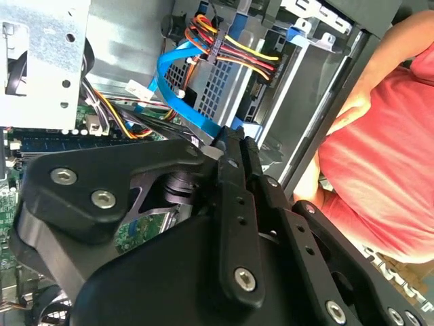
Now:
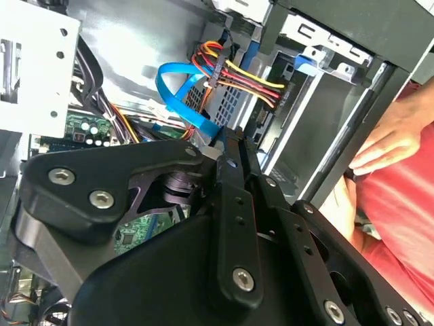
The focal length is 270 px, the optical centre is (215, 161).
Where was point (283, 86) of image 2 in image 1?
[278, 58]
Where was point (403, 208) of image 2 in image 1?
[356, 163]
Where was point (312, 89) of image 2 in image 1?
[300, 59]
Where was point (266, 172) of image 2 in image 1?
[259, 143]
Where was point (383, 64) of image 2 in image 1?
[360, 33]
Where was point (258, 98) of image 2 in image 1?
[253, 71]
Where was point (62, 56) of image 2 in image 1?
[72, 39]
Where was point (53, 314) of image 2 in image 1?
[49, 315]
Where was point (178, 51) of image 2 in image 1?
[149, 26]
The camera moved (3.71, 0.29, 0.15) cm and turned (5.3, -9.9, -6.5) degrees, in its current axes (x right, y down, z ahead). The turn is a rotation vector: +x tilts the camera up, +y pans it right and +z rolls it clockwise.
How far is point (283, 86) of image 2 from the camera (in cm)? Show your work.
Match in image 1: (278, 58)
Lens distortion: small
Without the rotation = (278, 58) rotated by (-5.3, 9.9, 6.5) degrees = (337, 91)
Parallax in x = 337 - 283 = 54 px
Pixels from centre = 337 - 215 = 122 px
Depth = (focal length * move right - pixels from centre * move ahead) / parallax = (270 * 3.71 - 122 * 0.15) / 54 = (1001.7 - 18.3) / 54 = 983.4 / 54 = 18.2 cm
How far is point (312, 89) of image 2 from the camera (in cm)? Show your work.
Match in image 1: (300, 59)
Lens distortion: small
Without the rotation = (300, 59) rotated by (-5.3, 9.9, 6.5) degrees = (362, 93)
Parallax in x = 362 - 312 = 50 px
Pixels from centre = 362 - 215 = 147 px
Depth = (focal length * move right - pixels from centre * move ahead) / parallax = (270 * 3.71 - 147 * 0.15) / 50 = (1001.7 - 22.05) / 50 = 979.65 / 50 = 19.6 cm
